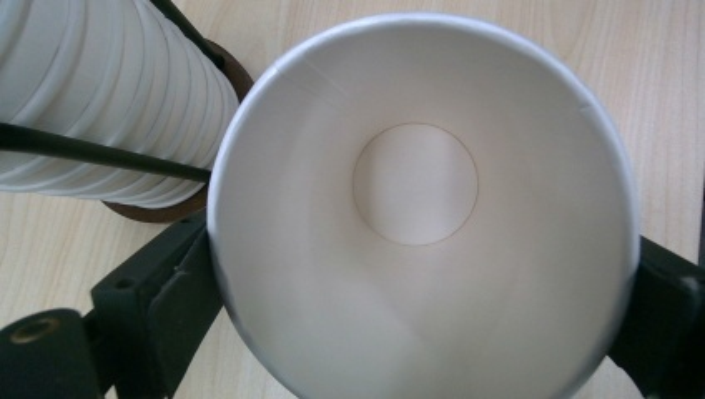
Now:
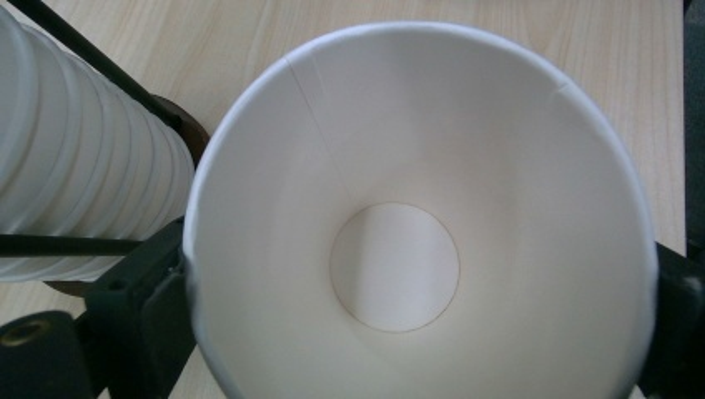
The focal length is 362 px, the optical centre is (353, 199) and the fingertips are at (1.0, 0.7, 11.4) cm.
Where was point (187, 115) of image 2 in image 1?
[228, 55]
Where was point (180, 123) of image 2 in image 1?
[222, 62]
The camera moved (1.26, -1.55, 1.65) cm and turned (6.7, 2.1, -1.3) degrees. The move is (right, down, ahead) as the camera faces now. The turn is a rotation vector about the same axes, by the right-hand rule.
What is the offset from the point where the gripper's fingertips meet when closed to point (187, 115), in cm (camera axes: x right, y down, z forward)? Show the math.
Match in image 1: (228, 55)
Lens distortion: small
Corrected for the turn = (228, 55) rotated by (-6.7, -2.1, 1.3) degrees = (221, 98)
Disparity in x = 221 - 187 = 34 px
Pixels from centre = 221 - 353 = -132 px
Depth = (focal length * move right - pixels from centre * move ahead) / disparity = (362 * 1.26 - (-132) * 1.65) / 34 = (456.12 - (-217.8)) / 34 = 673.92 / 34 = 19.8 cm
Right of the camera = (x - centre x) * depth / focal length = (187 - 353) * 19.8 / 362 = -9.1 cm
Down from the camera = (y - centre y) * depth / focal length = (115 - 199) * 19.8 / 362 = -4.6 cm
Offset = (right, down, depth) - fingertips = (-9.1, -4.6, 19.8) - (1.0, 0.7, 11.4) = (-10.1, -5.3, 8.4) cm
Between the fingers? no
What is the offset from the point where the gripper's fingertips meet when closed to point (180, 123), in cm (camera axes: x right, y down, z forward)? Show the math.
Match in image 1: (222, 62)
Lens distortion: small
Corrected for the turn = (222, 62) rotated by (-6.7, -2.1, 1.3) degrees = (215, 104)
Disparity in x = 215 - 180 = 35 px
Pixels from centre = 215 - 353 = -138 px
Depth = (focal length * move right - pixels from centre * move ahead) / disparity = (362 * 1.26 - (-138) * 1.65) / 35 = (456.12 - (-227.7)) / 35 = 683.82 / 35 = 19.5 cm
Right of the camera = (x - centre x) * depth / focal length = (180 - 353) * 19.5 / 362 = -9.3 cm
Down from the camera = (y - centre y) * depth / focal length = (123 - 199) * 19.5 / 362 = -4.1 cm
Offset = (right, down, depth) - fingertips = (-9.3, -4.1, 19.5) - (1.0, 0.7, 11.4) = (-10.3, -4.8, 8.1) cm
Between the fingers? no
